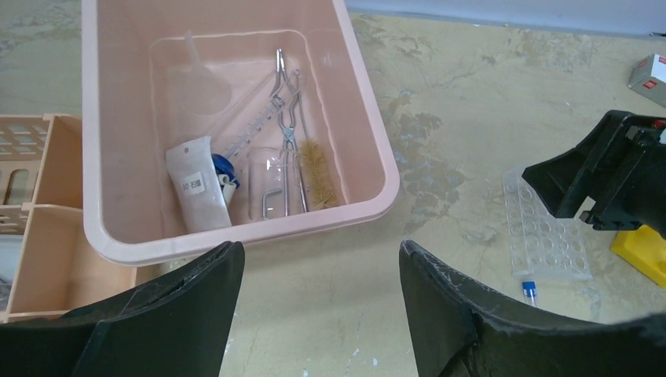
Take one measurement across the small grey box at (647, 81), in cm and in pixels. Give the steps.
True size ≈ 6.6 cm
Edges: (647, 56), (647, 97)
Size in the image = 97 - 56 = 41 px
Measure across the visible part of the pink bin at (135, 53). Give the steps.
True size ≈ 21.5 cm
Edges: (83, 133), (385, 131)
Size in the image = √((385 - 83)² + (133 - 131)²) = 302 px
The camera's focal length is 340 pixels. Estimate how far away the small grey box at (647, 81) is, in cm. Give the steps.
Distance = focal length · true size / size in the image = 340 · 6.6 / 41 = 54.7 cm
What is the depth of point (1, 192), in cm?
33.6
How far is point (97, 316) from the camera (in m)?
0.069
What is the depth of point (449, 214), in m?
0.411
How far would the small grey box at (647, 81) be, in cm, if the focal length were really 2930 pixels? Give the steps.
Distance = focal length · true size / size in the image = 2930 · 6.6 / 41 = 471.7 cm
